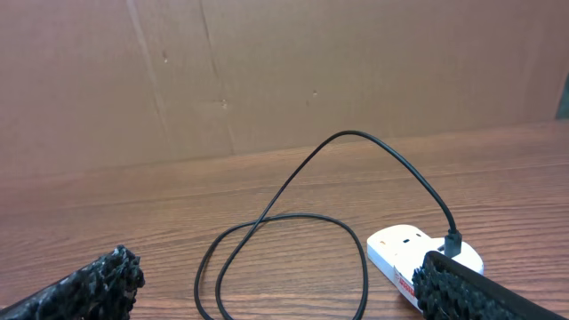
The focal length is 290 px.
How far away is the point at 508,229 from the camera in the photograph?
333 millimetres

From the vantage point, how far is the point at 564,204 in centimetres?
35.5

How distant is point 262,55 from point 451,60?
356 millimetres

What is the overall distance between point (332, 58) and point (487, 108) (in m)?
0.324

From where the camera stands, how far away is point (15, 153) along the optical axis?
699mm

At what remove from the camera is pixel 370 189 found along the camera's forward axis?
44.5 centimetres

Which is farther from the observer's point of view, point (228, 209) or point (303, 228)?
point (228, 209)

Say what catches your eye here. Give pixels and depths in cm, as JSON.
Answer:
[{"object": "strip", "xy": [404, 253], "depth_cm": 28.8}]

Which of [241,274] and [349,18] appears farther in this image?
[349,18]

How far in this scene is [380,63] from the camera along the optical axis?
55.1cm

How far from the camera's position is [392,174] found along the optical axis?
47.5 cm

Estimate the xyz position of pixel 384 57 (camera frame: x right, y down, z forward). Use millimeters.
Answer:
(195, -193, 545)

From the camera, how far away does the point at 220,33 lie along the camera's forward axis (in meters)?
0.553

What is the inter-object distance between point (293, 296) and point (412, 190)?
24.5 cm

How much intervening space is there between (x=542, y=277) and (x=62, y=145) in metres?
0.883

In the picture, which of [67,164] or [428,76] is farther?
[67,164]

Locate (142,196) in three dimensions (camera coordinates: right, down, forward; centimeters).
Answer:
(-26.0, 7.1, 53.7)

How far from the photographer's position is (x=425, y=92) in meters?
0.566
